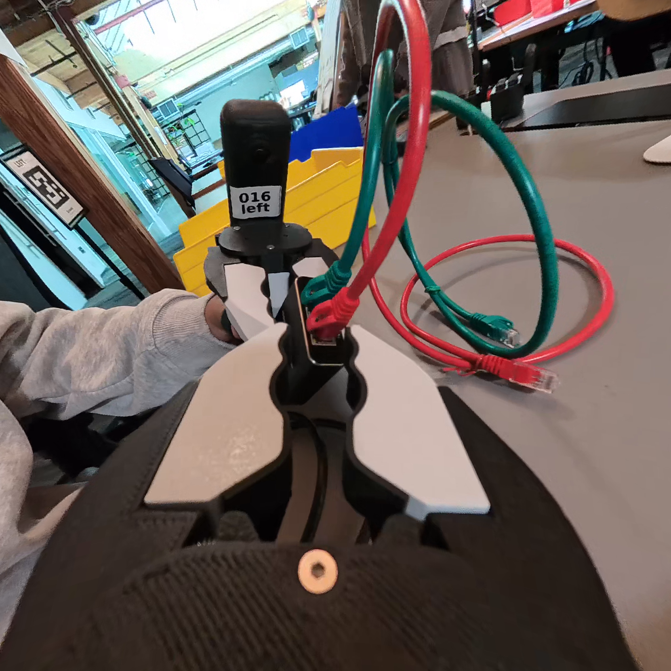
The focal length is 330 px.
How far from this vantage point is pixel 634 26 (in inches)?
60.02

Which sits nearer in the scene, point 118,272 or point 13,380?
point 13,380

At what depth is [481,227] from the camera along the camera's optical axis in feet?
1.220

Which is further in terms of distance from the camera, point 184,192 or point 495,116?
point 184,192

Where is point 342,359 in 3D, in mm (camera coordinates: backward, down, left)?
(-155, 12, -3)

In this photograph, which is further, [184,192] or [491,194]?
[184,192]

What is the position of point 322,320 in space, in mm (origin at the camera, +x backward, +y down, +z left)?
(-149, -6, 7)

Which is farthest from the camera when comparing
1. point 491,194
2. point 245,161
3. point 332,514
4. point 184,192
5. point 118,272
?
point 184,192

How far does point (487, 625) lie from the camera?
0.148ft

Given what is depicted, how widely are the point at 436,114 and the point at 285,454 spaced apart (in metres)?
1.053

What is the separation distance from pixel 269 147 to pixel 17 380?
1.158ft

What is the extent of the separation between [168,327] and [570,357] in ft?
1.056

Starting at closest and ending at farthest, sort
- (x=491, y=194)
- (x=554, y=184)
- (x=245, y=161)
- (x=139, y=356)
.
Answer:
(x=245, y=161) < (x=139, y=356) < (x=554, y=184) < (x=491, y=194)

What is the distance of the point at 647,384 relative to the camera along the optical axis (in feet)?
0.592

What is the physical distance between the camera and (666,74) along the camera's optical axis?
1.644ft

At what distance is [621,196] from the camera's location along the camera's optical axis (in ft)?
1.046

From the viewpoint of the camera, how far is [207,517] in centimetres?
6.1

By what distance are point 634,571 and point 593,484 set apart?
0.112 feet

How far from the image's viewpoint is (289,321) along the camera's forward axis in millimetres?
177

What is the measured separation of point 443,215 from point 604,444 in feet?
1.108

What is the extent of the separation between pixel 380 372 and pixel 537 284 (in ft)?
0.755

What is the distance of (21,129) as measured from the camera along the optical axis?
1360 millimetres

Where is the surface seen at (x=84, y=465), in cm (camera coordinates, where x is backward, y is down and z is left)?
(-42.9, 18.1, 35.2)
